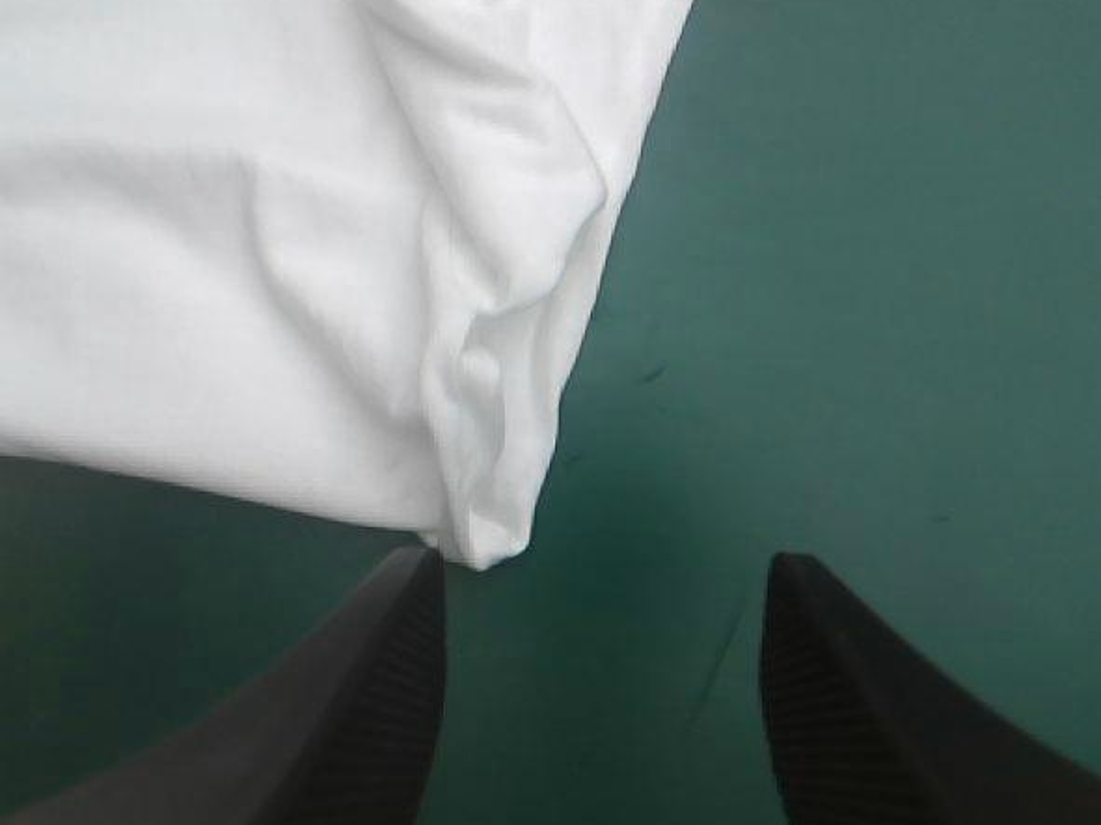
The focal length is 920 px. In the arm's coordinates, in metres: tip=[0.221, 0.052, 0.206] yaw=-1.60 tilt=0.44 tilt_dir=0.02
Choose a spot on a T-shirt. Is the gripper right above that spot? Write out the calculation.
T-shirt: pixel (312, 203)
Spot straight below the gripper: (605, 531)
Error right in the picture ≈ -0.081 m
Error up in the picture ≈ 0.086 m
Picture right, in the arm's axes = (cos(yaw), sin(yaw)) = (cos(-1.60), sin(-1.60)) = (-0.029, -1.000)
Picture up, in the arm's axes = (-sin(yaw), cos(yaw)) = (1.000, -0.029)
Move = error right × picture right + error up × picture up = -0.081 × (-0.029, -1.000) + 0.086 × (1.000, -0.029) = (0.088, 0.079) m
Goal = tip + move = (0.221, 0.052) + (0.088, 0.079) = (0.309, 0.131) m
Length of the move = √(0.088² + 0.079²) = 0.118 m
Lined up (within 0.02 m)? 0.118 ≥ 0.02, so no
